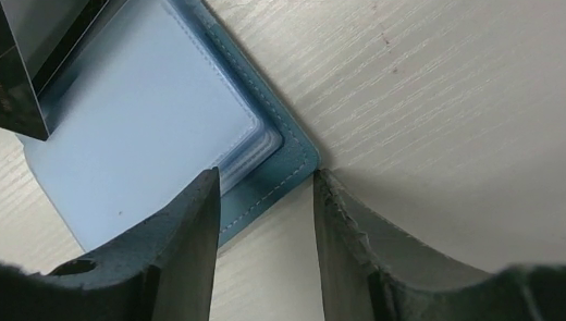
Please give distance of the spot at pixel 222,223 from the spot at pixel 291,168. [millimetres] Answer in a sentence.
From the spot at pixel 222,223 to the spot at pixel 291,168 it is 34 millimeters.
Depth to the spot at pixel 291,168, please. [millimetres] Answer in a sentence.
The camera is separated from the spot at pixel 291,168 by 154 millimeters.
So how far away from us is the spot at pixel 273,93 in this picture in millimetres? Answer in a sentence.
In camera coordinates, the spot at pixel 273,93 has a depth of 154 millimeters.
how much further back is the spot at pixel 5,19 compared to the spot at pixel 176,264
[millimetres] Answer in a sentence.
In this image, the spot at pixel 5,19 is behind the spot at pixel 176,264 by roughly 60 millimeters.
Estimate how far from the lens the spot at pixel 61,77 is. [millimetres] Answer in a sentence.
The depth of the spot at pixel 61,77 is 176 millimeters.
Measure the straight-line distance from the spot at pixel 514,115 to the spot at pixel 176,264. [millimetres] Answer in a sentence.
The direct distance between the spot at pixel 514,115 and the spot at pixel 176,264 works out to 100 millimeters.
